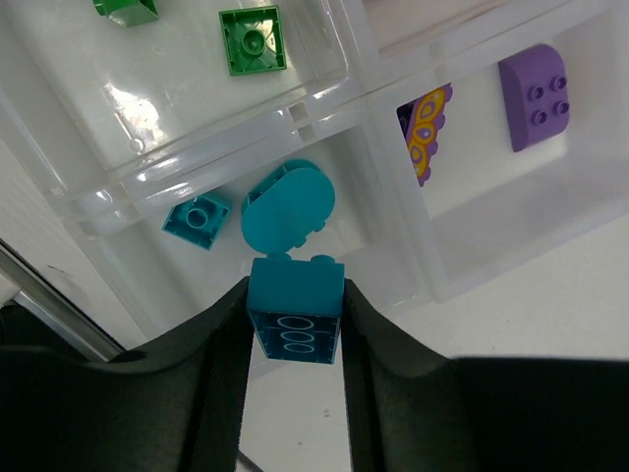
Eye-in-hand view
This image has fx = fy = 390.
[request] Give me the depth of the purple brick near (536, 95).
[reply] 243 millimeters
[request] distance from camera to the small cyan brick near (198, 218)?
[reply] 238 millimeters
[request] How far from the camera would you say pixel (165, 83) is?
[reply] 228 millimeters
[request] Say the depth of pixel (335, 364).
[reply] 326 millimeters
